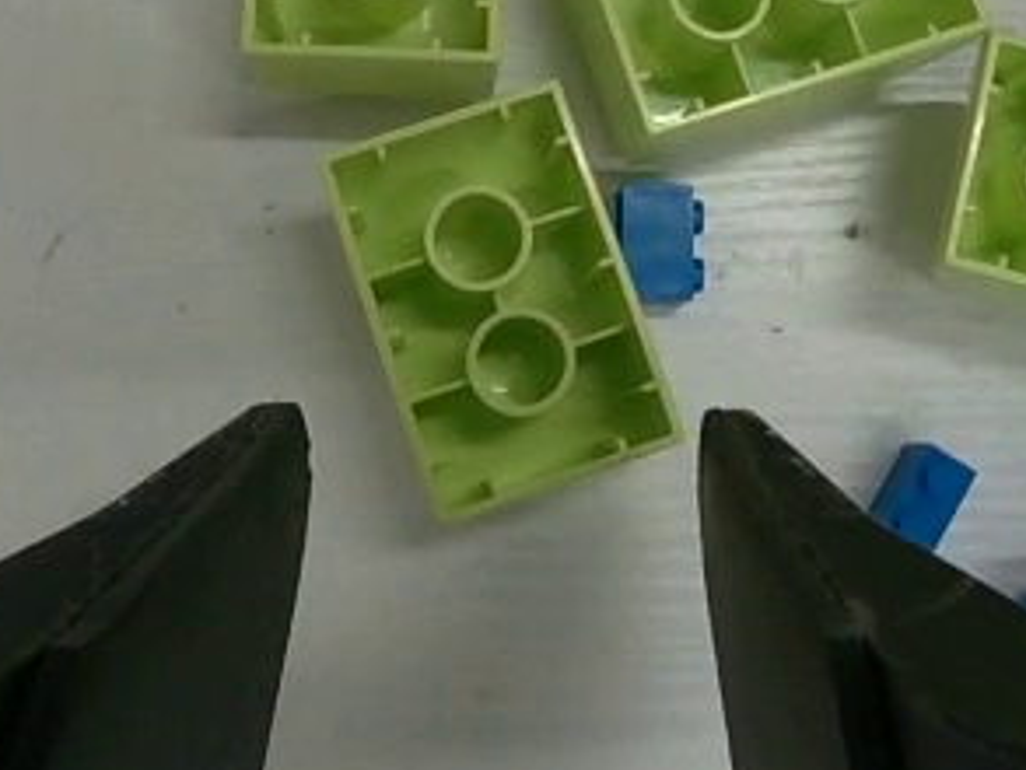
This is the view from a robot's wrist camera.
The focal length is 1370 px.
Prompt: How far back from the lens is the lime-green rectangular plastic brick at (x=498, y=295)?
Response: Approx. 169 mm

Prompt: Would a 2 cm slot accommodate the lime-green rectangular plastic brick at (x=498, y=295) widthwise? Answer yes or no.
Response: No

